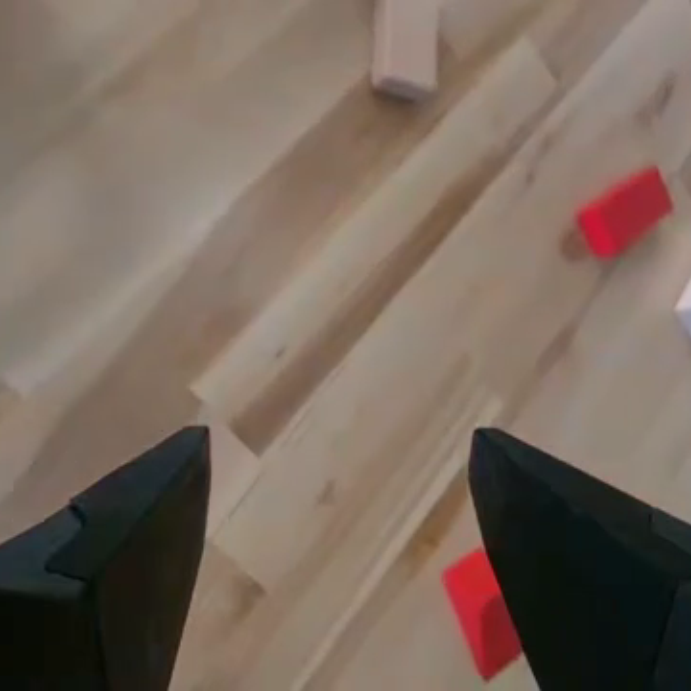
Numbering them 1 and 2 from the left in this photo, which gets number 1, the plain tan block at [402, 73] or the red block at [624, 212]?
the plain tan block
If the red block at [624, 212] tows the plain tan block at [402, 73] behind it, which way is the pair heading in the image, left or right?
right
Suppose the wrist-camera picture is spun 180 degrees. Of the red block at [624, 212] or the plain tan block at [402, 73], which ends up closer to the image's bottom?
the plain tan block
